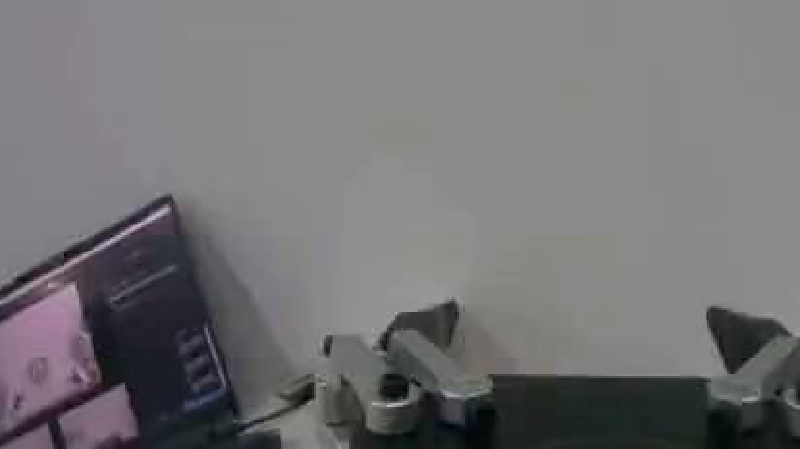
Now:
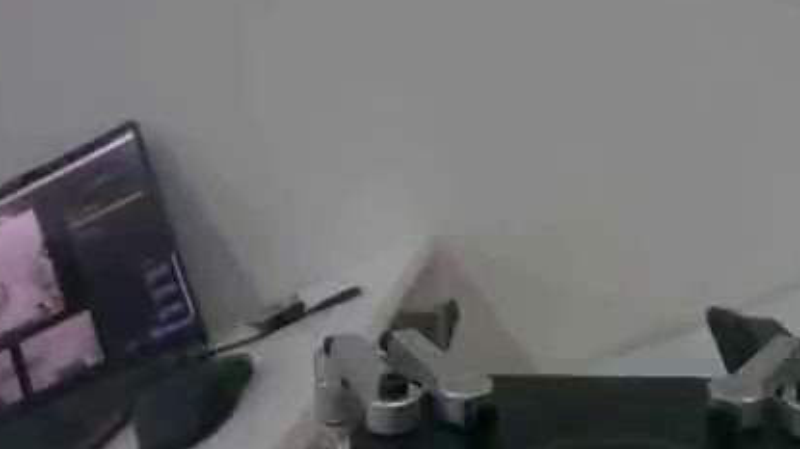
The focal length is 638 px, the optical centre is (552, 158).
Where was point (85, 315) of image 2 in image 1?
[120, 388]
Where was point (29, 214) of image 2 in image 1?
[71, 289]
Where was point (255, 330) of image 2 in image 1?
[285, 402]
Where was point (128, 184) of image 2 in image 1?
[163, 257]
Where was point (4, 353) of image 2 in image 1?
[43, 428]
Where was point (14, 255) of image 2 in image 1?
[55, 330]
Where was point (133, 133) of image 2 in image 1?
[169, 208]
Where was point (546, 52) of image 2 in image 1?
[567, 115]
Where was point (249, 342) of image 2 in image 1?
[279, 414]
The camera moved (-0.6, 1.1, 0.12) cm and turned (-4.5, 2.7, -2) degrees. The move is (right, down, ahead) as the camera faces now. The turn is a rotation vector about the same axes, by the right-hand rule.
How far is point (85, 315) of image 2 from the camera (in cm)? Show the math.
In image 1: (120, 388)
Lens distortion: small
Corrected for the turn = (120, 388) rotated by (4.5, -2.7, 2) degrees = (79, 324)
Shift in y = 324 - 315 = 9 px, too small to triangulate
Depth by eye ≈ 69.8 cm
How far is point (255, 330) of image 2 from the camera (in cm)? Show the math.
In image 1: (285, 402)
Lens distortion: small
Corrected for the turn = (285, 402) rotated by (4.5, -2.7, 2) degrees = (249, 341)
Shift in y = 341 - 330 = 11 px
Pixels from centre = 341 - 158 = 183 px
Depth = (focal length * move down - pixels from centre * move ahead) / shift = (638 * 1.1 - 183 * 0.12) / 11 = (701.8 - 21.96) / 11 = 679.84 / 11 = 61.8 cm
